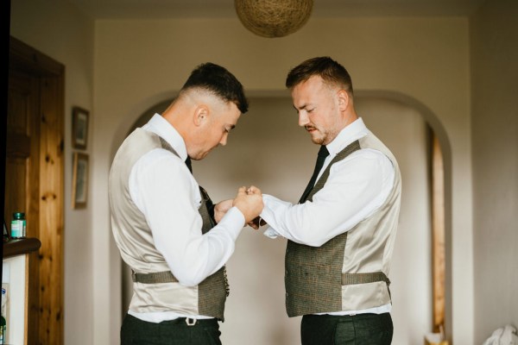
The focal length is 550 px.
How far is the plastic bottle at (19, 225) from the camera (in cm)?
162.6
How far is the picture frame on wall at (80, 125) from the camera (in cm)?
353.3
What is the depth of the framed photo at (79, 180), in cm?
352.0
